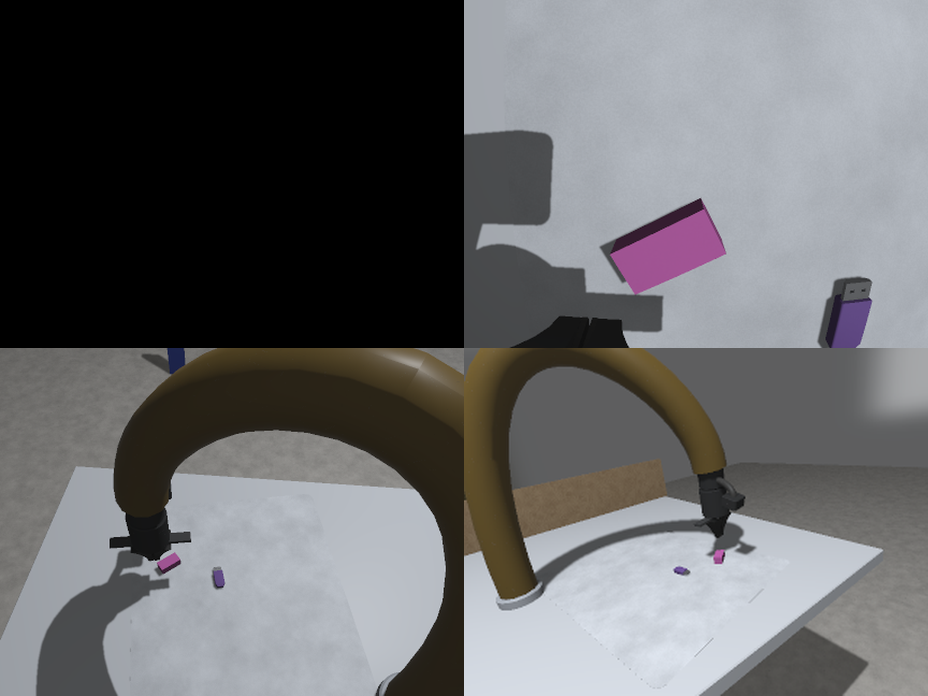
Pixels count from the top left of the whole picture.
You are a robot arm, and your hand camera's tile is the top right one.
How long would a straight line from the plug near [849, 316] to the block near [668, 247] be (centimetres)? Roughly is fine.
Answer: Just about 9 cm.
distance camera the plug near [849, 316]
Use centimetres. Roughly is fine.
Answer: It's 14 cm away.
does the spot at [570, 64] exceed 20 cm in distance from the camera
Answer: no
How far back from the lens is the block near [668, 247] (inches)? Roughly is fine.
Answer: The block near [668, 247] sits about 5 in away.
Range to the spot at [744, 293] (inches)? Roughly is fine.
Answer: It's roughly 6 in from the lens.
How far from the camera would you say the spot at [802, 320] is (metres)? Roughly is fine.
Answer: Around 0.15 m.
